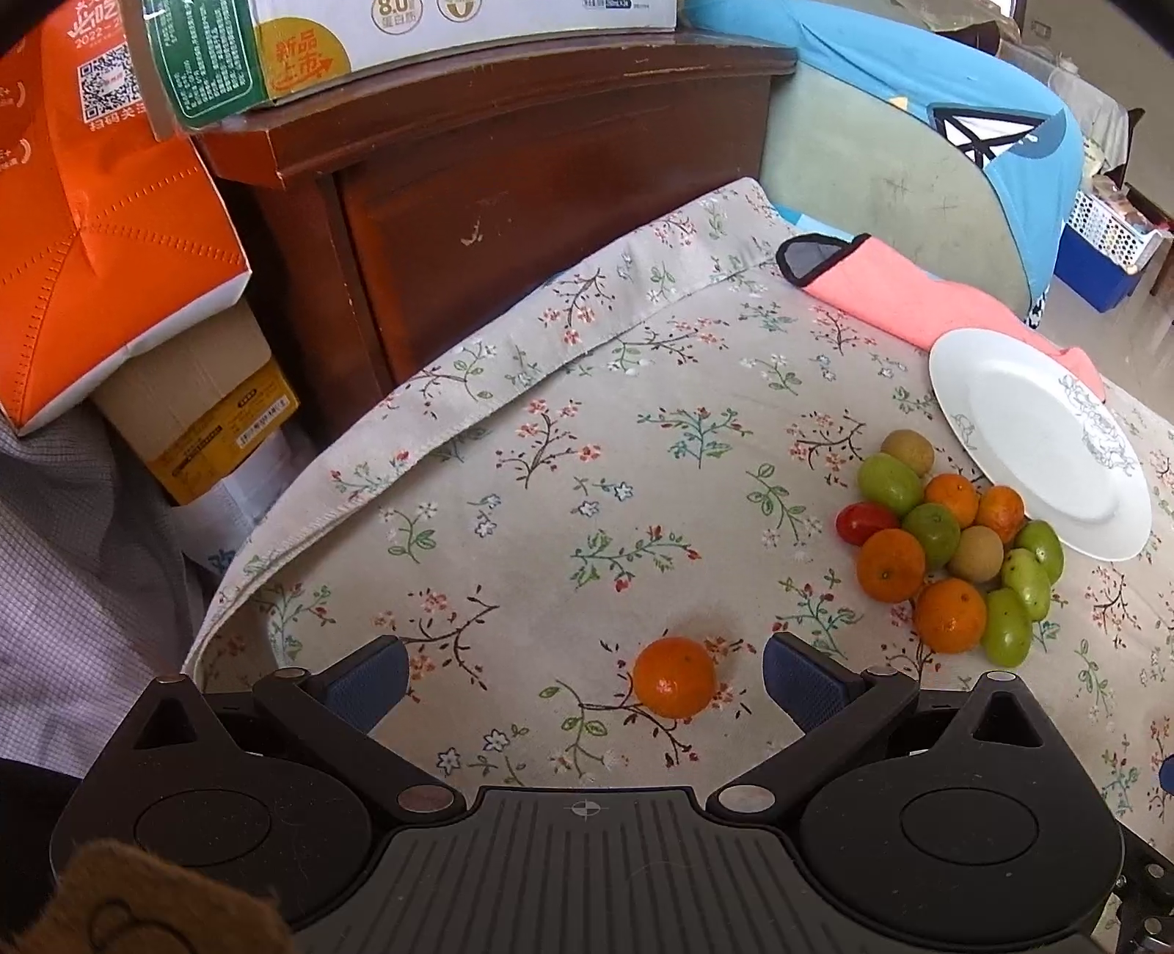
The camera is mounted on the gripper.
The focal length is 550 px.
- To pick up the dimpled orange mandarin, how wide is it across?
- About 3.0 cm, judging by the image.
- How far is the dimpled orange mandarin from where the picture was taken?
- The depth is 17.9 cm.
